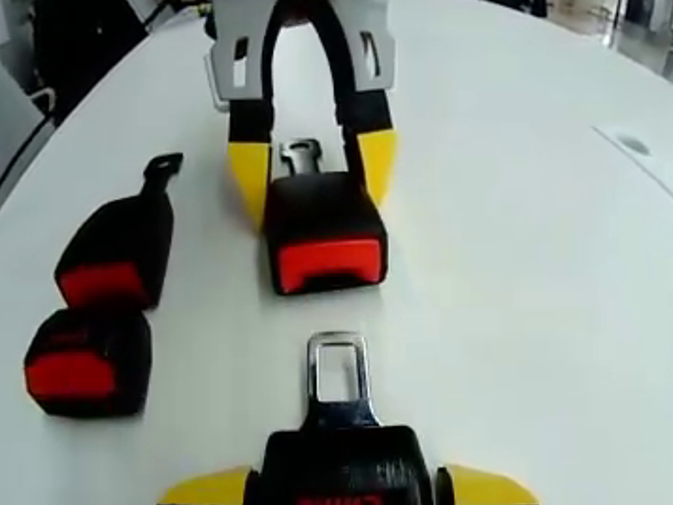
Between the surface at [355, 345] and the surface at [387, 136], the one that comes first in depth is the surface at [355, 345].
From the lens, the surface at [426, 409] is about 5.3 inches away.
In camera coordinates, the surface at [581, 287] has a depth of 7.1 inches.
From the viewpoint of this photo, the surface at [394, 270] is 7.5 inches away.
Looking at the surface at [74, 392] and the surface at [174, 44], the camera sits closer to the surface at [74, 392].
